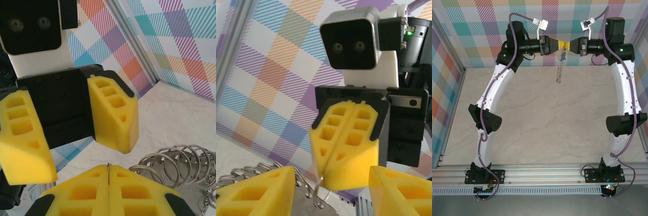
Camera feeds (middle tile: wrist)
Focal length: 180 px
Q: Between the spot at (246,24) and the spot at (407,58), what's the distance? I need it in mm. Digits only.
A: 560
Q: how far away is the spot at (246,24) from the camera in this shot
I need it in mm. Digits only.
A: 579
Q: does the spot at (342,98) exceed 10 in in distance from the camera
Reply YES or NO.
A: NO
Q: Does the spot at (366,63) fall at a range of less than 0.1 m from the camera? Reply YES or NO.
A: NO
